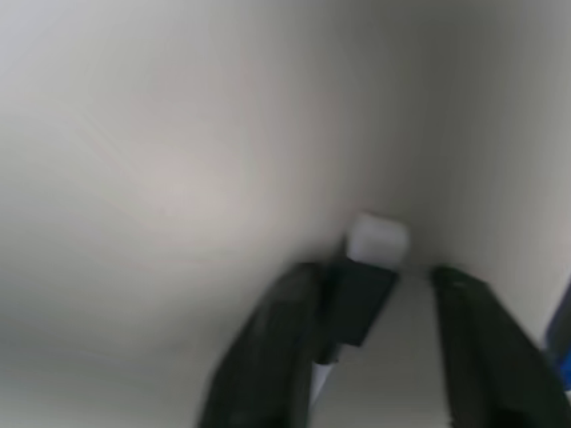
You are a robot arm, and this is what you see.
- the white-tipped pen seen at (366, 271) depth (from camera): 0.110 m.
- depth difference (the surface at (423, 426) farther than the surface at (452, 228)): 0.033 m.
- foreground pick, the surface at (546, 284) vs the surface at (11, 334): The surface at (546, 284).
- the white-tipped pen seen at (366, 271) to the surface at (403, 95) dist: 0.037 m.
- the surface at (176, 412) depth from viewpoint: 0.146 m.
- the surface at (91, 198) depth from viewpoint: 0.111 m.
- dist the surface at (423, 426) to the surface at (546, 284): 0.055 m.
- the surface at (403, 95) z-depth: 0.094 m.
